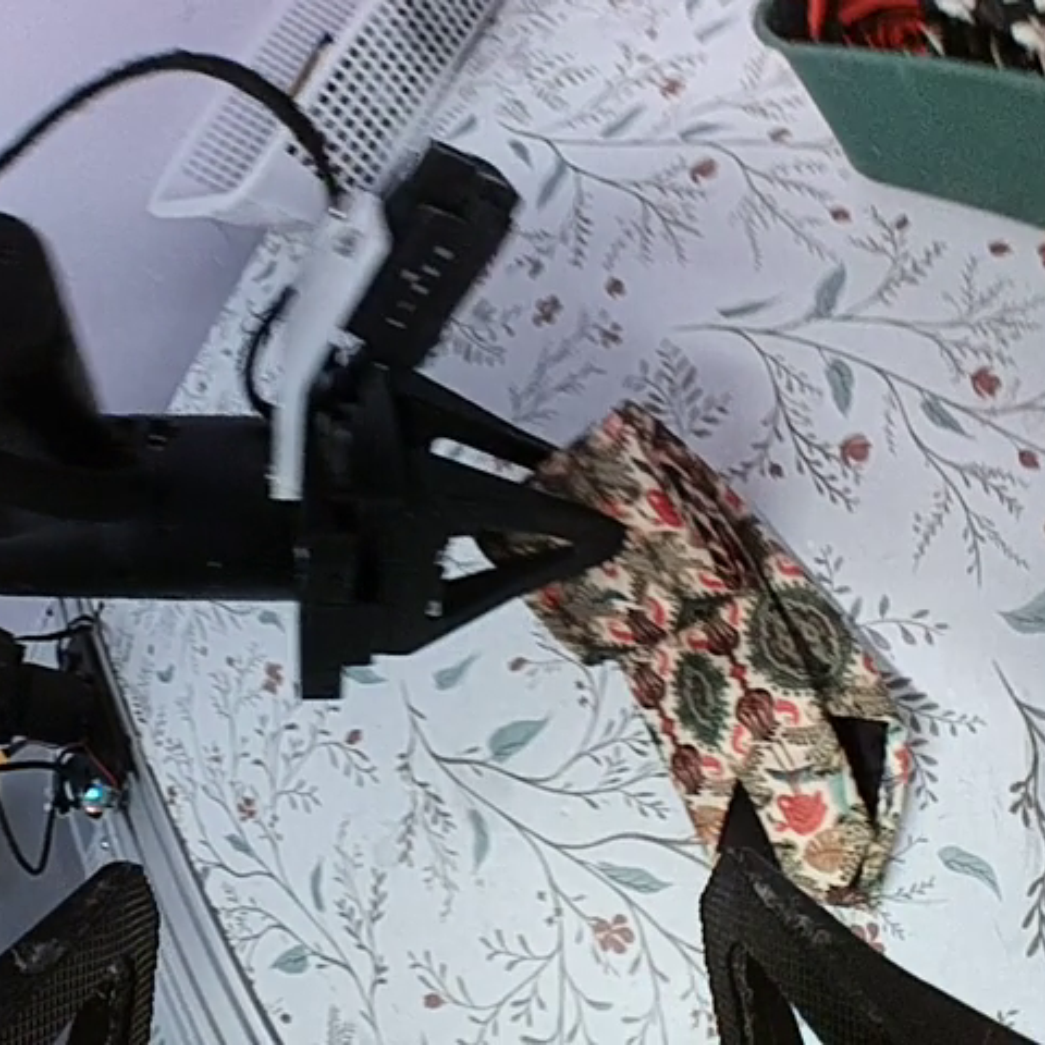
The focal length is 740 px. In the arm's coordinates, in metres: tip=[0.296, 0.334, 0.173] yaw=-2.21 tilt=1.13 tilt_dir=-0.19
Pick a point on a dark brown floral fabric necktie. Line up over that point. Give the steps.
Dark brown floral fabric necktie: pixel (760, 695)
Spot straight below the gripper: (785, 861)
Offset right in the image: about 0.005 m, ignoring height (the point only appears left of the landing spot because of the viewpoint)
Offset up in the image: about 0.052 m
Image right, in the arm's axes = (cos(yaw), sin(yaw)) = (cos(-2.21), sin(-2.21)) = (-0.597, -0.803)
Image up, in the arm's axes = (-sin(yaw), cos(yaw)) = (0.803, -0.597)
Move = offset right * image right + offset up * image up = 0.005 * (-0.597, -0.803) + 0.052 * (0.803, -0.597) = (0.039, -0.035) m
Target = tip + move = (0.296, 0.334) + (0.039, -0.035) = (0.335, 0.299) m
Length of the move = sqrt(0.039^2 + (-0.035)^2) = 0.052 m
Lined up before the move (within 0.02 m)? 0.052 >= 0.02, so no
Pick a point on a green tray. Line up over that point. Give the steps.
Green tray: pixel (1009, 142)
Spot straight below the gripper: (785, 861)
Offset right in the image: about 0.149 m
Offset up in the image: about 0.173 m
Image right, in the arm's axes = (cos(yaw), sin(yaw)) = (cos(-2.21), sin(-2.21)) = (-0.597, -0.803)
Image up, in the arm's axes = (-sin(yaw), cos(yaw)) = (0.803, -0.597)
Move = offset right * image right + offset up * image up = 0.149 * (-0.597, -0.803) + 0.173 * (0.803, -0.597) = (0.050, -0.223) m
Target = tip + move = (0.296, 0.334) + (0.050, -0.223) = (0.346, 0.111) m
Length of the move = sqrt(0.050^2 + (-0.223)^2) = 0.229 m
Lined up before the move (within 0.02 m)? 0.229 >= 0.02, so no
